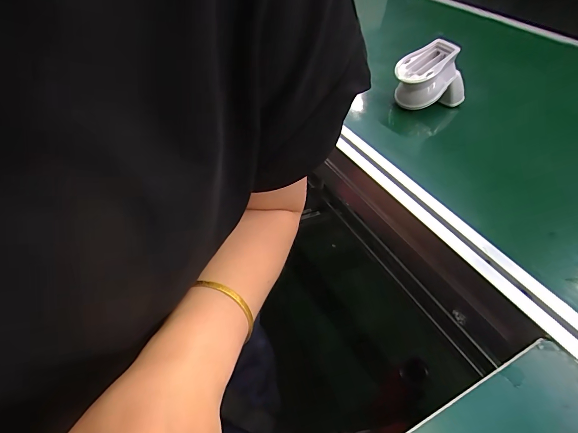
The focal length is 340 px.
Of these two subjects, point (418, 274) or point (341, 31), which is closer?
point (341, 31)

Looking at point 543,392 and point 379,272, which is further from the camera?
point 379,272

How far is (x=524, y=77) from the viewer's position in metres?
0.597

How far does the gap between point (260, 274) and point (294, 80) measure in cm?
15.1

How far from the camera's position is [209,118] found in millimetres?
178

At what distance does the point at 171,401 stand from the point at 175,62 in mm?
162

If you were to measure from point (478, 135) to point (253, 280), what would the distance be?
0.567m

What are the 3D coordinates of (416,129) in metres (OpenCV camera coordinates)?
(0.205, -0.139, 0.553)

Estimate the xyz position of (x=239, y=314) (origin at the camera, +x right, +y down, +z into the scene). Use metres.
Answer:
(-0.034, 0.068, 0.238)

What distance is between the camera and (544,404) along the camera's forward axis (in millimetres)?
288

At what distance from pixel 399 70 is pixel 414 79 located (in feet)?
0.110

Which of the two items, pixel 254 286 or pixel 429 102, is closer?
pixel 254 286

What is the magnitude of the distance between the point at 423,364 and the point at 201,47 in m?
0.353

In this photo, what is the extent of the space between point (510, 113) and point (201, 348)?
0.609 m

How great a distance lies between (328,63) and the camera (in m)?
0.222

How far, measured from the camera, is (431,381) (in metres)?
0.346

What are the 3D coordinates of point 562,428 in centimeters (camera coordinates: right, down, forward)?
(22.0, 17.1, 27.7)

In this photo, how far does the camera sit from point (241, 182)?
23.5cm

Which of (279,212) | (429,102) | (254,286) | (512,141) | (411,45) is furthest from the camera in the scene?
(411,45)

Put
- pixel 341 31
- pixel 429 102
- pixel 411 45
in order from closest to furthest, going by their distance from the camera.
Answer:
pixel 341 31, pixel 429 102, pixel 411 45

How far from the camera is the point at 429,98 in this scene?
0.490 metres

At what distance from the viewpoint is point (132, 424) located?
0.150 meters

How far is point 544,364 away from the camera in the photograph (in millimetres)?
272
